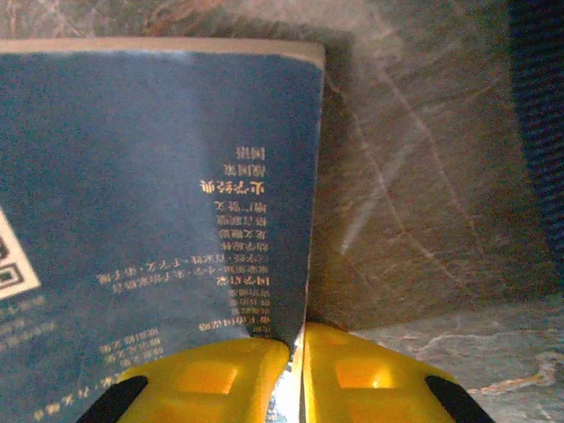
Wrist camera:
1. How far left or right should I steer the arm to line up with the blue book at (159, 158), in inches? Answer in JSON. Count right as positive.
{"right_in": -0.9}
